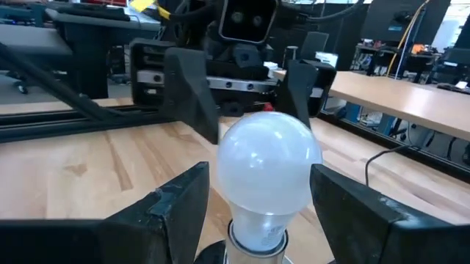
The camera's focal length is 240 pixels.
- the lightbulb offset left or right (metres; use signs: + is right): 0.004
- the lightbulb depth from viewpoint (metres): 0.113
